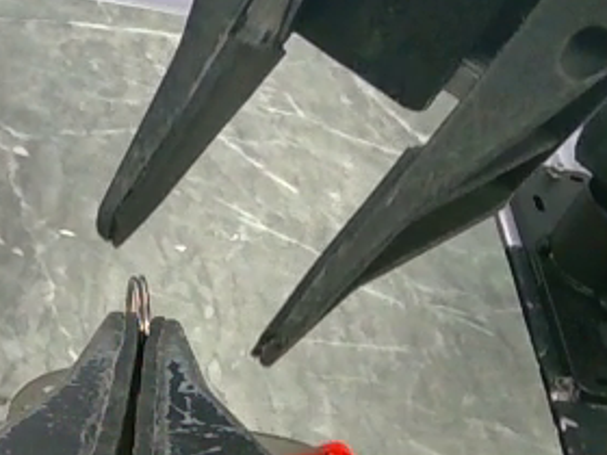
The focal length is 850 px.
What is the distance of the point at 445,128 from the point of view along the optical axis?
0.15 meters

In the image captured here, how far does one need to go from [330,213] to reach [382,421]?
6.04 inches

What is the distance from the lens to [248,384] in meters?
0.44

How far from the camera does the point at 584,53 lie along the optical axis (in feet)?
0.49

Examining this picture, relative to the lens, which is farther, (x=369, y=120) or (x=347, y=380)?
(x=369, y=120)

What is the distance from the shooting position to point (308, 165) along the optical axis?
0.58m

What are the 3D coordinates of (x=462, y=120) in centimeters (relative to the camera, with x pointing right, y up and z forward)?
(2.7, 1.8, 15.2)

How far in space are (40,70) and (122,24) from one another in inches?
3.64

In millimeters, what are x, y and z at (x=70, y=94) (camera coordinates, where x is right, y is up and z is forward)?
(-159, 92, 568)

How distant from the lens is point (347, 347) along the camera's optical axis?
478mm

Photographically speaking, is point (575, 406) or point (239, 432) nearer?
point (239, 432)

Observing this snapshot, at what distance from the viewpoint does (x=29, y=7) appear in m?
0.63

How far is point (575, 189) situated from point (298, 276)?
23.5 cm

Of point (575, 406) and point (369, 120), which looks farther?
point (369, 120)

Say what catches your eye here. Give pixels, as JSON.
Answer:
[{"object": "ring", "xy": [137, 295]}]

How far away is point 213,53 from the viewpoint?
160mm

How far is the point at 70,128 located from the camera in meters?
0.54

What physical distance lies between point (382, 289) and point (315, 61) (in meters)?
0.23
